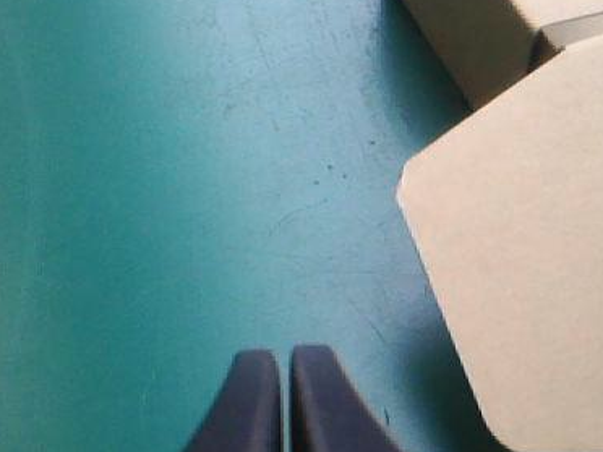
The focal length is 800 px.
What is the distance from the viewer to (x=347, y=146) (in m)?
0.456

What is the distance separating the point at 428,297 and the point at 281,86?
0.540 ft

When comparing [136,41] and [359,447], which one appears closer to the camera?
[359,447]

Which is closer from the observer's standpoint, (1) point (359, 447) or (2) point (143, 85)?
(1) point (359, 447)

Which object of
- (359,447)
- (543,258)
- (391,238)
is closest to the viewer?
(359,447)

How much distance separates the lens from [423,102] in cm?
46.9

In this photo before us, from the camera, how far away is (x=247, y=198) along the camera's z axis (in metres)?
0.441

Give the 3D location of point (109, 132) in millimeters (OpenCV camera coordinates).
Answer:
(-115, -56, 475)

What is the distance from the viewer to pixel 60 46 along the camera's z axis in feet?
1.696

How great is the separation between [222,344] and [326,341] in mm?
51

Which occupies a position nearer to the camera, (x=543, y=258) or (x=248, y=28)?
(x=543, y=258)

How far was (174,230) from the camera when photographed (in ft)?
1.420

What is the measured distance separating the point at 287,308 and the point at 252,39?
194mm

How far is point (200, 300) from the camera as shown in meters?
0.408

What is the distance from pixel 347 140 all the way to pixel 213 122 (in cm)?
8.1

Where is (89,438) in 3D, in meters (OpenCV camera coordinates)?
(-0.098, 0.098, 0.374)

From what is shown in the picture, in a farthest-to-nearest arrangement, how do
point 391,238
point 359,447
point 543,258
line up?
point 391,238
point 543,258
point 359,447

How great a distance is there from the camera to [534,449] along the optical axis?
292mm

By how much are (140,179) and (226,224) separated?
6.1 centimetres

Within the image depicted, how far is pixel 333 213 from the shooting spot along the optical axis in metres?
0.432

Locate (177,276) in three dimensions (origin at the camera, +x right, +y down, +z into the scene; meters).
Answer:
(-0.065, 0.026, 0.417)

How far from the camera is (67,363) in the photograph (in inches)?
15.54

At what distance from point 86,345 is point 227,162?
129 millimetres
